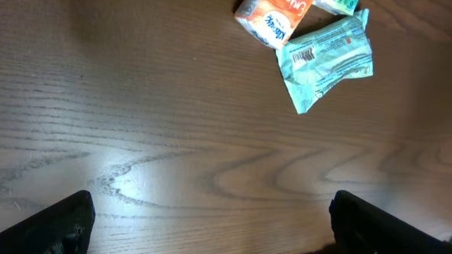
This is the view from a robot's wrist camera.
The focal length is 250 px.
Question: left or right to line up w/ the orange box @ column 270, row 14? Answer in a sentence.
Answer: To grasp the orange box @ column 270, row 14, the jaws have to slide right.

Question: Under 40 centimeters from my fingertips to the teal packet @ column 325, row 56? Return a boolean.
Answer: true

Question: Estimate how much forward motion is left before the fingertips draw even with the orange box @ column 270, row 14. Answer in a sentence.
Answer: Counting only the direction the gripper points, the orange box @ column 270, row 14 is ahead of the jaw tips by 16.6 centimeters.

